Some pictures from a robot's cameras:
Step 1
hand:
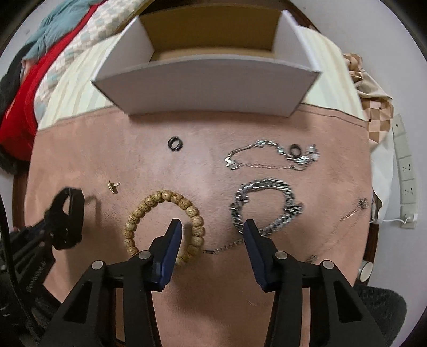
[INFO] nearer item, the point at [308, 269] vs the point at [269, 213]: point at [308, 269]
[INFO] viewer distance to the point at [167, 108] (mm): 150
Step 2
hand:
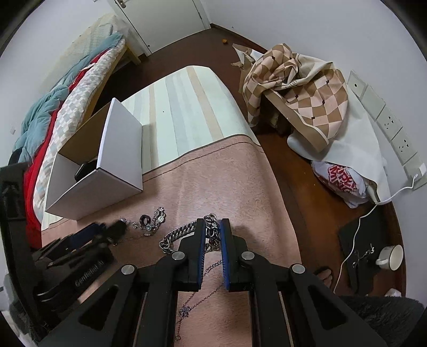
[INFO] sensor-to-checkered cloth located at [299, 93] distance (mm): 474
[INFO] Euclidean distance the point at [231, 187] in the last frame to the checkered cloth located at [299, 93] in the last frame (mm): 541
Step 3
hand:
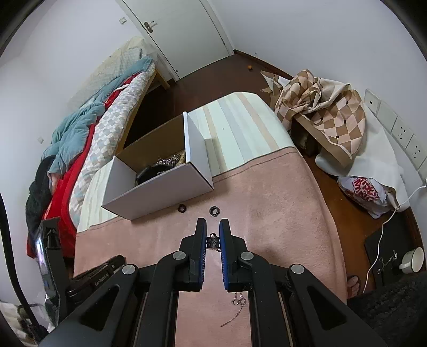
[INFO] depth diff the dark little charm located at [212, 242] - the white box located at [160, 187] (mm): -112
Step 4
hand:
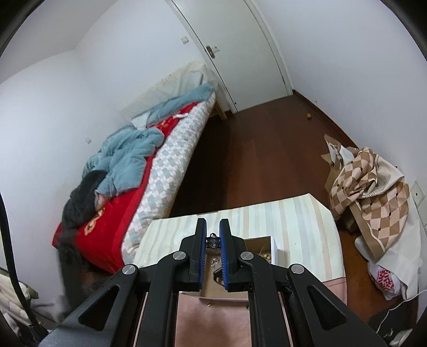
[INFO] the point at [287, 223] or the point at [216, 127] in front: point at [287, 223]
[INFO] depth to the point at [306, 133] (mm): 1214
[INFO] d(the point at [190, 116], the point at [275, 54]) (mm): 1470
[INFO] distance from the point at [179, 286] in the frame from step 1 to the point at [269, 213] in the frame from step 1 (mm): 109
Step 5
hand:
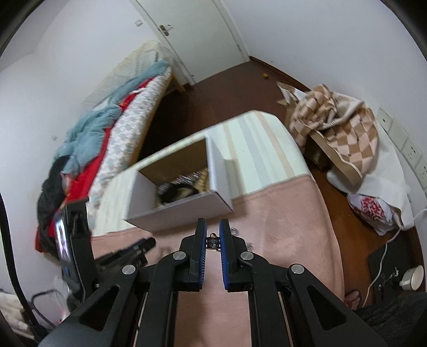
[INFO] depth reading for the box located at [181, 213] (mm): 246
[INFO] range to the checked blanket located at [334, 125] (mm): 499
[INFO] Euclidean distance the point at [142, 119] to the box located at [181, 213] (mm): 802
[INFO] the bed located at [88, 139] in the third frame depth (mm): 642
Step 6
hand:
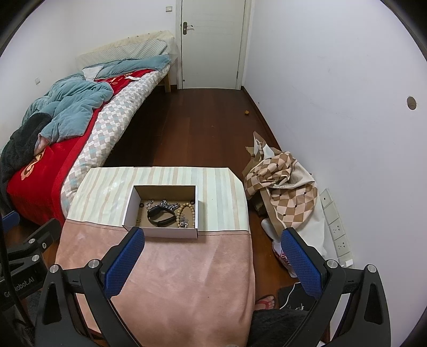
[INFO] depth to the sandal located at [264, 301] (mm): 621
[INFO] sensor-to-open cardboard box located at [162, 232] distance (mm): 361
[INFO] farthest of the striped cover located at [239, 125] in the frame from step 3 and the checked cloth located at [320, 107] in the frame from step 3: checked cloth
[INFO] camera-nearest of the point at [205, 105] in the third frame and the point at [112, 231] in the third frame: point at [112, 231] in the third frame
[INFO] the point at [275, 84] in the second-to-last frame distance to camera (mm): 1213
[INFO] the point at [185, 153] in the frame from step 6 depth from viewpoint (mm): 1254
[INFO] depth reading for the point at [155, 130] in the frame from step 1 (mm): 155
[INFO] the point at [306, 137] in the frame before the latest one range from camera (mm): 524
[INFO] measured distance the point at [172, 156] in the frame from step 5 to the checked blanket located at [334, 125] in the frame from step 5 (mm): 619
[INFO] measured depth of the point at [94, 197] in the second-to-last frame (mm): 486
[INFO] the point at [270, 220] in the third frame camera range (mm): 185
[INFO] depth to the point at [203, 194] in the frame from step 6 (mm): 488
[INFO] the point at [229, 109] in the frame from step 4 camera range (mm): 2195
